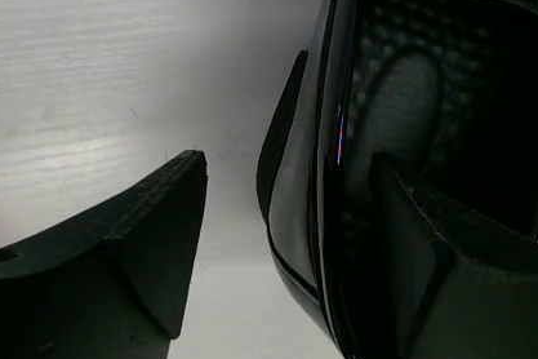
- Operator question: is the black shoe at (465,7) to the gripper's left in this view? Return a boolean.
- False
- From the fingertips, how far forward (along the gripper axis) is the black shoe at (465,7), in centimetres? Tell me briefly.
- 2.4 centimetres in the pointing direction.
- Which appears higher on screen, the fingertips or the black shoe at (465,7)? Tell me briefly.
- In the image, the black shoe at (465,7) appears higher than the fingertips.
